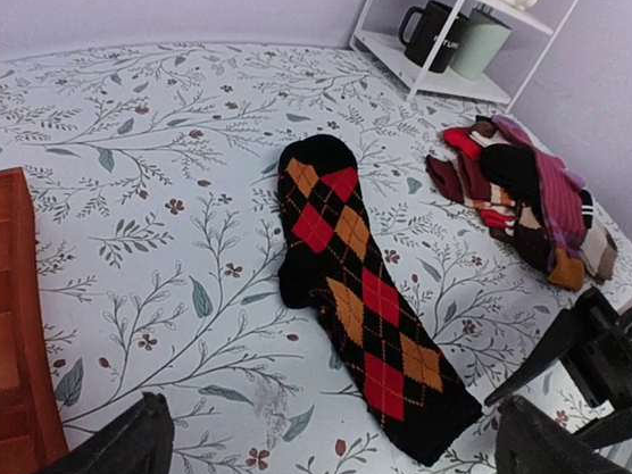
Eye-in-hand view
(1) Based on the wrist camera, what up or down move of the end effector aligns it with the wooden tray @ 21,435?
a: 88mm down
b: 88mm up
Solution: a
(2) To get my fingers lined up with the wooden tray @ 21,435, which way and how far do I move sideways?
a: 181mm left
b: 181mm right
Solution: a
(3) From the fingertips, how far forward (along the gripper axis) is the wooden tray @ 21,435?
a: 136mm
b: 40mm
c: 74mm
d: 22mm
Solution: d
